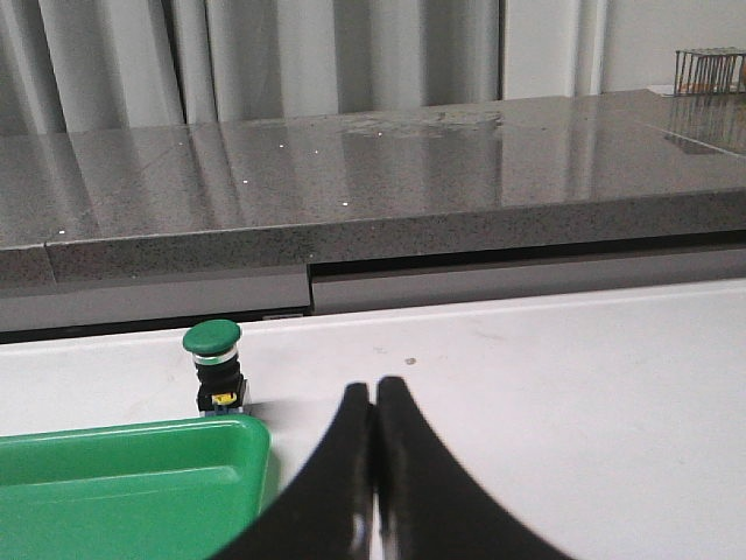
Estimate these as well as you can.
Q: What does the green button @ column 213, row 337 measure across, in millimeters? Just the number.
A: 37
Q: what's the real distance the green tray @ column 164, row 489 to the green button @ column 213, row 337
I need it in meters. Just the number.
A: 0.099
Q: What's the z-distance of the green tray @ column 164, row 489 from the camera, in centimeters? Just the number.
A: 36.7
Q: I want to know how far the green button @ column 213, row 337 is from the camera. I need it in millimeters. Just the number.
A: 384
